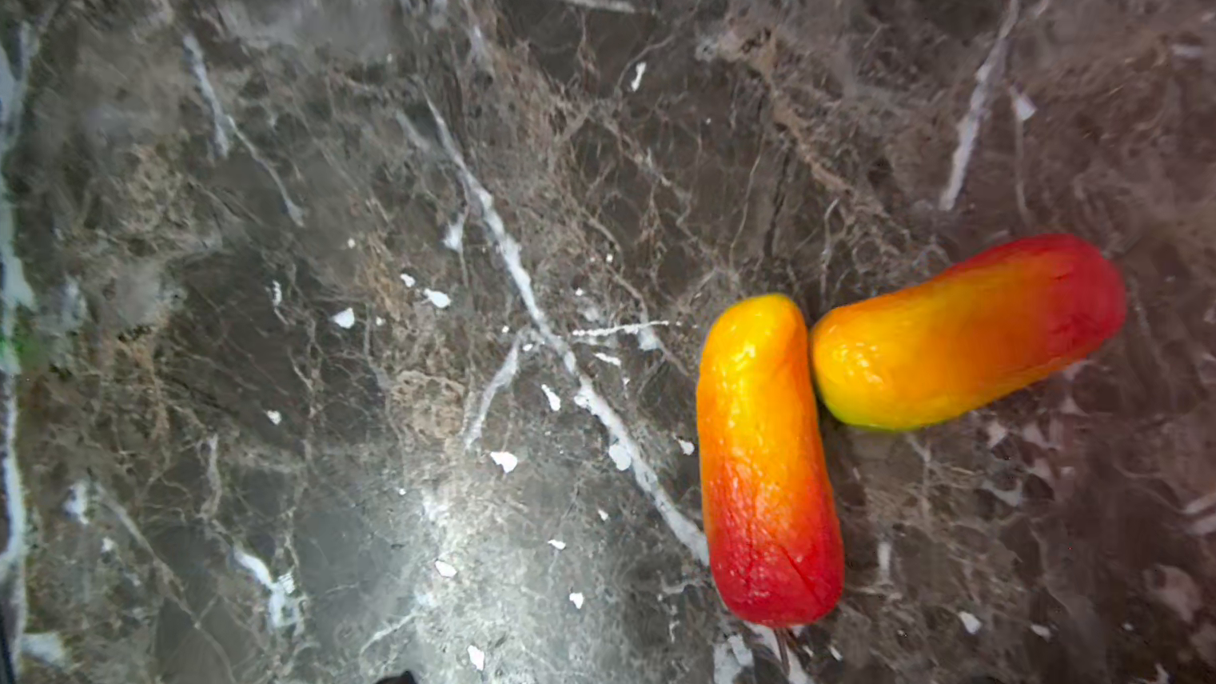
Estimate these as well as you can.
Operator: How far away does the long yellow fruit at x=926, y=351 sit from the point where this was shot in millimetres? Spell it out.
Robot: one hundred thirty-five millimetres
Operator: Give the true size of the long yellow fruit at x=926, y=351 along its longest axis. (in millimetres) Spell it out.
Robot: eighty-one millimetres
